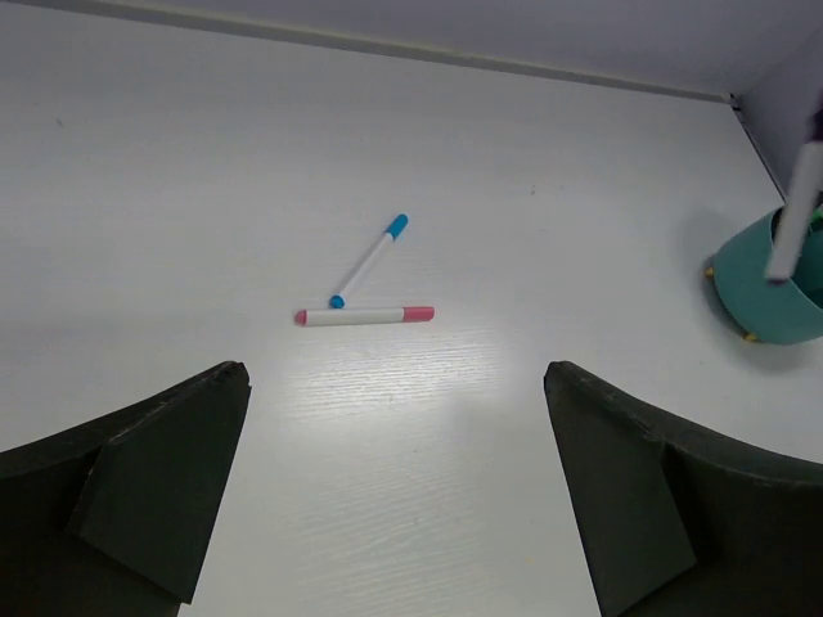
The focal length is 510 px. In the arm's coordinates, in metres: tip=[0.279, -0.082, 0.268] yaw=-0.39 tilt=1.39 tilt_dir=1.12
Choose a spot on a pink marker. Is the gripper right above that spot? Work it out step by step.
Pink marker: at (404, 314)
Spot straight below the gripper: (296, 495)
Offset right in the picture ≈ 0.077 m
Offset up in the picture ≈ 0.153 m
Picture right, in the arm's axes = (cos(yaw), sin(yaw)) = (cos(-0.39), sin(-0.39)) = (0.925, -0.380)
Picture up, in the arm's axes = (-sin(yaw), cos(yaw)) = (0.380, 0.925)
Move = offset right * picture right + offset up * picture up = 0.077 * (0.925, -0.380) + 0.153 * (0.380, 0.925) = (0.129, 0.112) m
Goal = tip + move = (0.279, -0.082) + (0.129, 0.112) = (0.408, 0.030) m
Distance to move = sqrt(0.129^2 + 0.112^2) = 0.171 m
Lined up (within 0.02 m)? 0.171 >= 0.02, so no
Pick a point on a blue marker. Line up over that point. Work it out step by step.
Blue marker: at (392, 232)
Spot straight below the gripper: (296, 495)
Offset right in the picture ≈ 0.064 m
Offset up in the picture ≈ 0.235 m
Picture right, in the arm's axes = (cos(yaw), sin(yaw)) = (cos(-0.39), sin(-0.39)) = (0.925, -0.380)
Picture up, in the arm's axes = (-sin(yaw), cos(yaw)) = (0.380, 0.925)
Move = offset right * picture right + offset up * picture up = 0.064 * (0.925, -0.380) + 0.235 * (0.380, 0.925) = (0.148, 0.193) m
Goal = tip + move = (0.279, -0.082) + (0.148, 0.193) = (0.427, 0.111) m
Distance to move = sqrt(0.148^2 + 0.193^2) = 0.243 m
Lined up before moving (within 0.02 m)? 0.243 >= 0.02, so no
